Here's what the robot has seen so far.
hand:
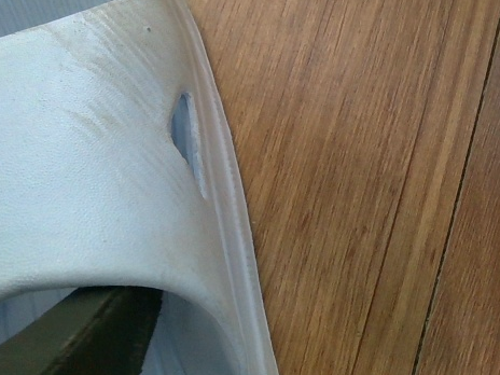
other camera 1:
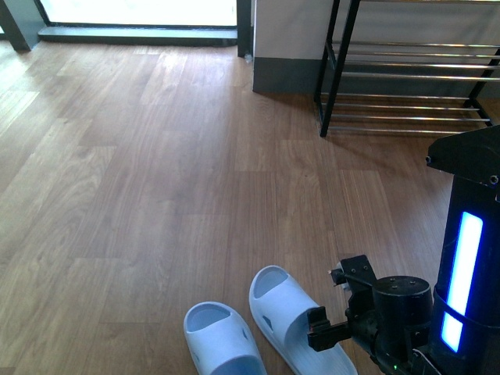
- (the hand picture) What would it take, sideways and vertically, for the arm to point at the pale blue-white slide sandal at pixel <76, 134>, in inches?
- left by 2.0 inches, then up by 1.2 inches
